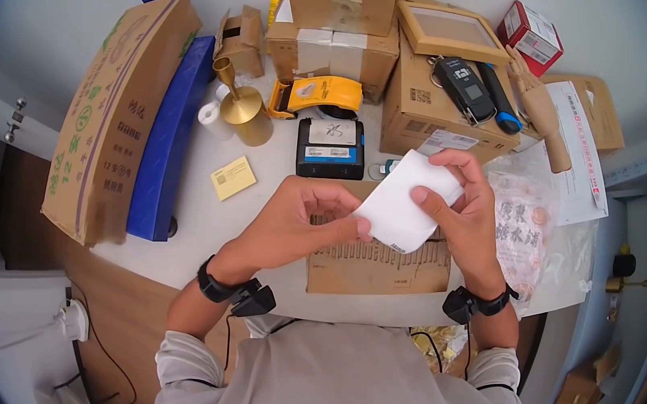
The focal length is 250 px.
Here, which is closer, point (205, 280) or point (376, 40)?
point (205, 280)

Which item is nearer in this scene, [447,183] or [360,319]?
[447,183]

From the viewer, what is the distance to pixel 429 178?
23.4 centimetres

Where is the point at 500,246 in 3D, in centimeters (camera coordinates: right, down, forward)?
(34.0, 8.8, 38.4)

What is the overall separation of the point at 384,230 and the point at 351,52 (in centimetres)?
26.2

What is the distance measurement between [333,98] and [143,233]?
0.377 m

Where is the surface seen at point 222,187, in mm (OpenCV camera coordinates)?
(-179, -25, 417)

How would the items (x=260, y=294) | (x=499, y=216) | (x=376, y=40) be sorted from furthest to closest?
(x=499, y=216), (x=376, y=40), (x=260, y=294)

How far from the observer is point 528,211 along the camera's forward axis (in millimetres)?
368

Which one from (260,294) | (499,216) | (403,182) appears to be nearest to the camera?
(403,182)

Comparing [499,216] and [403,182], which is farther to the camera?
[499,216]

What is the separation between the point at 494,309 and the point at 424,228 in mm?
170

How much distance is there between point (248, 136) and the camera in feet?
1.380

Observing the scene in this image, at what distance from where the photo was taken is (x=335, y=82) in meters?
0.373

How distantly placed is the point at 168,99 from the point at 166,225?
221mm

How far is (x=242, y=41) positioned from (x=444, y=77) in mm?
337

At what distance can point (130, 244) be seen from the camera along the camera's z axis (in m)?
0.399

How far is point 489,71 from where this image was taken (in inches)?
11.19

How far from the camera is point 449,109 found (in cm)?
28.4

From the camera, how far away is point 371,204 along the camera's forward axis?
229 mm

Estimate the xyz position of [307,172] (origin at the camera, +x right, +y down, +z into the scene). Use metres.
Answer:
(-0.025, -0.047, 0.393)

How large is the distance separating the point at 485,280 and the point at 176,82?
558 millimetres

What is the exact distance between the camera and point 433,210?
22.1 cm
